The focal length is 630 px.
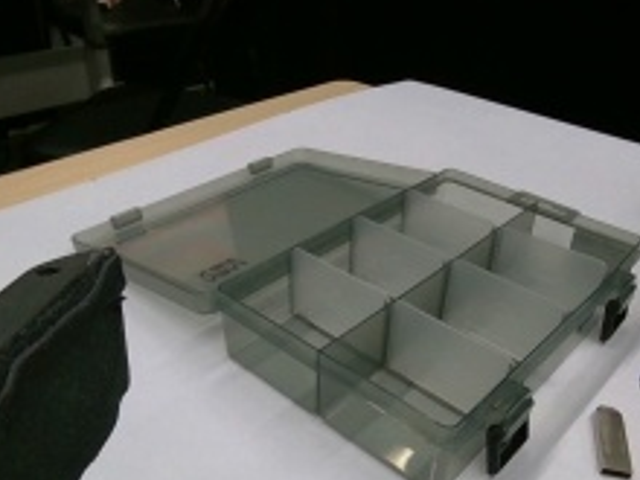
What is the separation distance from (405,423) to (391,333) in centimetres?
6.9

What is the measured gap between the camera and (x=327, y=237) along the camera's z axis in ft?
1.14

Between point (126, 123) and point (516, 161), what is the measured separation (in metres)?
0.73

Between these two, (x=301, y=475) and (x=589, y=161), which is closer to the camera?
(x=301, y=475)

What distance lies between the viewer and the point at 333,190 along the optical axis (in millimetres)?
460

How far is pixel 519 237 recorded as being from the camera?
13.36 inches

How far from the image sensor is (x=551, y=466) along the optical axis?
0.25 m

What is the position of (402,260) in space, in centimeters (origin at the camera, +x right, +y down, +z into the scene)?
(4.5, 1.1, 33.8)

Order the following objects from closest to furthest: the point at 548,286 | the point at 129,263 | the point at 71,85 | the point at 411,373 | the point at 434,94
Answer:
the point at 411,373
the point at 548,286
the point at 129,263
the point at 434,94
the point at 71,85

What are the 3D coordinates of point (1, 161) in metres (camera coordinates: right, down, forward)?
(-0.873, -0.213, 1.789)

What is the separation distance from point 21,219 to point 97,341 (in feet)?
1.23

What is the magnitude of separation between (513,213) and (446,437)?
7.90 inches

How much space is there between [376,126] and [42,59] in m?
1.28

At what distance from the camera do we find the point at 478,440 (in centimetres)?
24.5

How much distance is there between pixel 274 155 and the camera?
0.53 meters

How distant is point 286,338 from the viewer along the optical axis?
26.5cm

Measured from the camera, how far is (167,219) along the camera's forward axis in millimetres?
417

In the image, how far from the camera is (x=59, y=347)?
7.8cm

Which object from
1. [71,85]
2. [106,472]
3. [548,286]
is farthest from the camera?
[71,85]

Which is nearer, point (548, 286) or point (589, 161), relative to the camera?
point (548, 286)

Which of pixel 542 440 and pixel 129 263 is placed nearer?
pixel 542 440

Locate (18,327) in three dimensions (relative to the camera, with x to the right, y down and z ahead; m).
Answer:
(-0.034, 0.010, 0.073)

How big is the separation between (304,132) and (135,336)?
0.30 metres
